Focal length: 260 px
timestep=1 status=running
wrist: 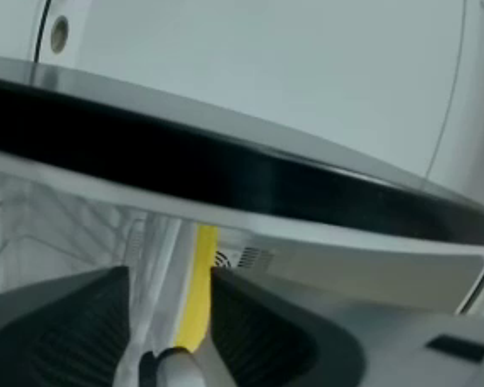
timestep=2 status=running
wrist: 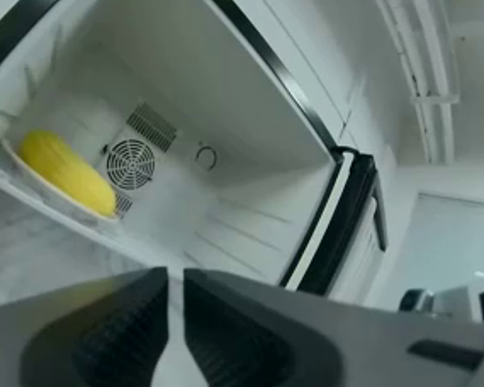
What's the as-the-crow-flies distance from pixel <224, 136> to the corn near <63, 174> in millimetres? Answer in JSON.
{"value_mm": 287}
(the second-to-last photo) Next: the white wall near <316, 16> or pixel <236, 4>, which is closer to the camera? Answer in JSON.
{"value": "pixel <236, 4>"}
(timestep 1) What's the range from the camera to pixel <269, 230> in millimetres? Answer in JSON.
{"value_mm": 93}
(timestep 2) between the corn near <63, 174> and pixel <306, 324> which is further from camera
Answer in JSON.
{"value": "corn near <63, 174>"}
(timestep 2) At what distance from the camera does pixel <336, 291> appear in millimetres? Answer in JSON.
{"value_mm": 357}
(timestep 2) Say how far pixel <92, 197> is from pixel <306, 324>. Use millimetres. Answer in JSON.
{"value_mm": 220}
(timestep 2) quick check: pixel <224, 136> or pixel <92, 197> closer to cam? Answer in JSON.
{"value": "pixel <92, 197>"}
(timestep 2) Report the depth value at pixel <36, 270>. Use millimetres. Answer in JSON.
{"value_mm": 311}
